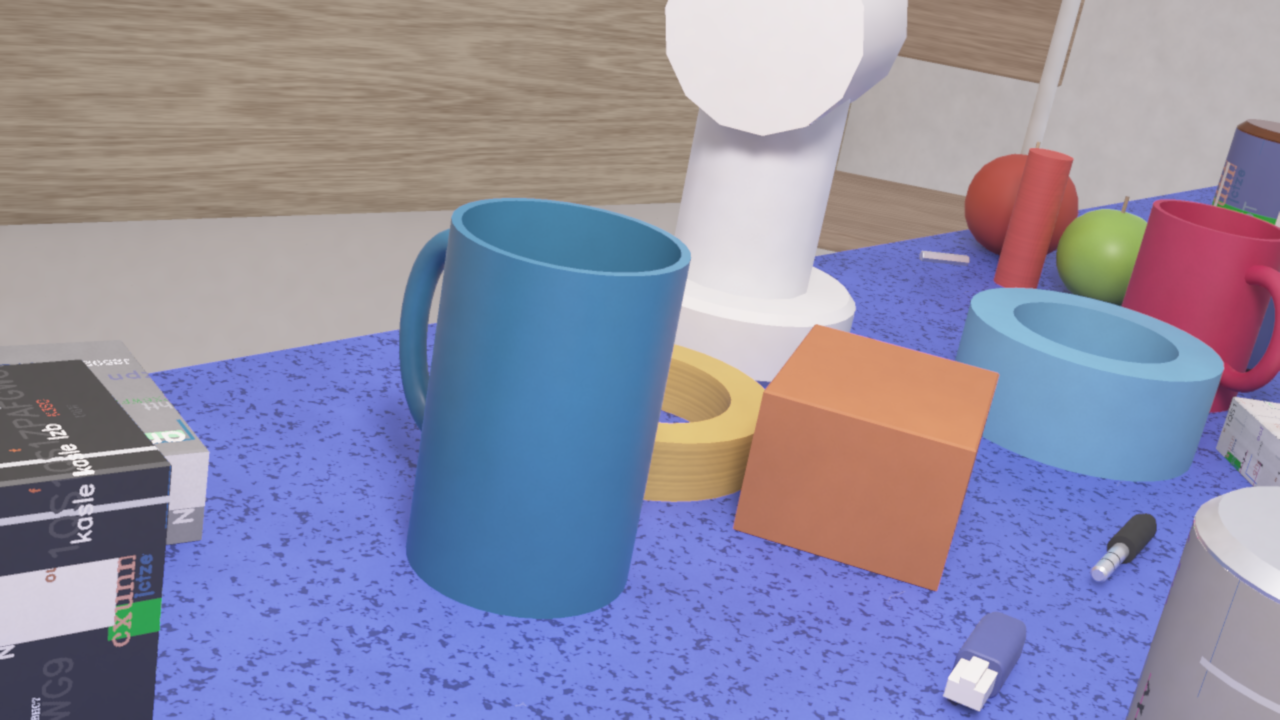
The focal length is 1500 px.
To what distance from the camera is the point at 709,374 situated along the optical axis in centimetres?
62.0

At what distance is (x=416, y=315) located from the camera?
0.512 m

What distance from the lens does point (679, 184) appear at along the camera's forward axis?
3.958 meters

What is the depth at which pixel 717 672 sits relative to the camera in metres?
0.452

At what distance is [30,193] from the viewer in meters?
2.899

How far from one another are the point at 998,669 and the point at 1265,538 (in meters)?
0.139

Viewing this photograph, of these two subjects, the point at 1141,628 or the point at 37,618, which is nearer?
the point at 37,618

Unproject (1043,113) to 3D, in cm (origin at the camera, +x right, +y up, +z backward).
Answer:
(64.6, 39.5, -240.5)

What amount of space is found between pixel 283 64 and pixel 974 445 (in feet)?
9.267

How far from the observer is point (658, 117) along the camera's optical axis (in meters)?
3.823

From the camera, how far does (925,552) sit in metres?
0.523

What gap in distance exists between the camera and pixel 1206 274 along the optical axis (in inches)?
29.19

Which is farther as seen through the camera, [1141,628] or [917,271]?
[917,271]

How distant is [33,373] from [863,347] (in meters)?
0.320

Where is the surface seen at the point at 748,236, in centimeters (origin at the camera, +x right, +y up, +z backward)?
(4.9, 5.6, -68.1)

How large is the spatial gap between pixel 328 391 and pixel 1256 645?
37.6 centimetres

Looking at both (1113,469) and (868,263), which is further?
(868,263)
